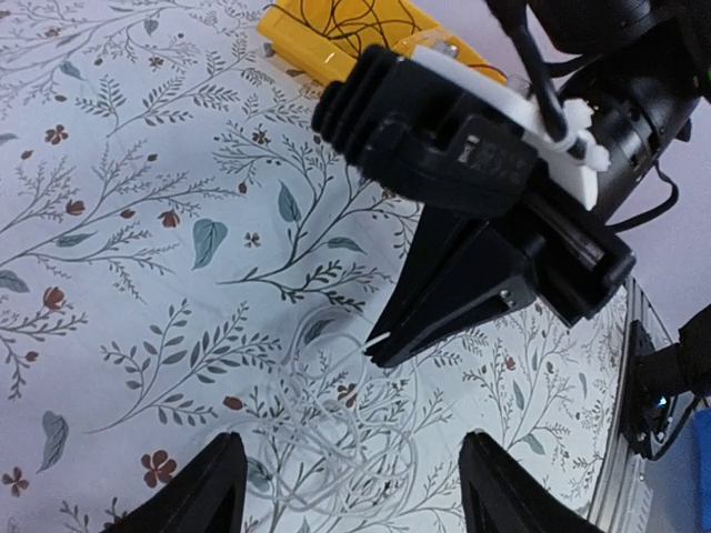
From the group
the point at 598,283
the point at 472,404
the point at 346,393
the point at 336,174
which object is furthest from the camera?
the point at 336,174

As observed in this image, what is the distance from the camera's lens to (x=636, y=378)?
35.1 cm

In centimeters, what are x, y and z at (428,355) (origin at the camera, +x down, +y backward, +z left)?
(6.0, -23.4, -4.9)

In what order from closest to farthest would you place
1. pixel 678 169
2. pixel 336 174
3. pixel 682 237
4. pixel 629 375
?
pixel 336 174, pixel 629 375, pixel 678 169, pixel 682 237

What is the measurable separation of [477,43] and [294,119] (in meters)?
0.384

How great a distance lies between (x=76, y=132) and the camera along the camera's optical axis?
0.606ft

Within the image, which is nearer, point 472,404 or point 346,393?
point 346,393

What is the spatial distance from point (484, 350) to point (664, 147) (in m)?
0.184

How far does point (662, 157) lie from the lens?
40.4 centimetres

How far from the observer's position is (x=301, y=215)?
0.786ft

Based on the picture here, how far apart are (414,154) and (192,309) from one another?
0.151 meters

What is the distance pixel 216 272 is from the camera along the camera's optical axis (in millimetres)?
193

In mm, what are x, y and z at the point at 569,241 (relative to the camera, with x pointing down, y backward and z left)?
(-7, -114, -74)

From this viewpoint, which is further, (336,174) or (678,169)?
(678,169)

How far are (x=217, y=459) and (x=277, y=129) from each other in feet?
0.794

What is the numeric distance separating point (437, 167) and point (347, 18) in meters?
0.388

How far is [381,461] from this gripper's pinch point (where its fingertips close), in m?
0.108

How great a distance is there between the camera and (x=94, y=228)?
168 millimetres

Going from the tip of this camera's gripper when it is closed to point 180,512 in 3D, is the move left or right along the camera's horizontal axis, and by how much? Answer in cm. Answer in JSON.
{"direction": "left", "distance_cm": 3.3}

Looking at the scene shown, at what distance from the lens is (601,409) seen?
0.304m

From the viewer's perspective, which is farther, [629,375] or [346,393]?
[629,375]

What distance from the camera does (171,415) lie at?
0.148 metres

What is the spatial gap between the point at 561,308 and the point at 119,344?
199 millimetres

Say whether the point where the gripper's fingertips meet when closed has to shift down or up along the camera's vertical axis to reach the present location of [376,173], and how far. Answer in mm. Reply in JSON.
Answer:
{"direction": "up", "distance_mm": 68}

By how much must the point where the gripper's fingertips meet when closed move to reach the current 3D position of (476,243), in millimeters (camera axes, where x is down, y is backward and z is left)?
(-58, -36, -44)

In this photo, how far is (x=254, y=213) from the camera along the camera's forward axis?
0.223 meters

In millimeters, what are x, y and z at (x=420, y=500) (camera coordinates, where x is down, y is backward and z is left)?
(134, -182, -38)
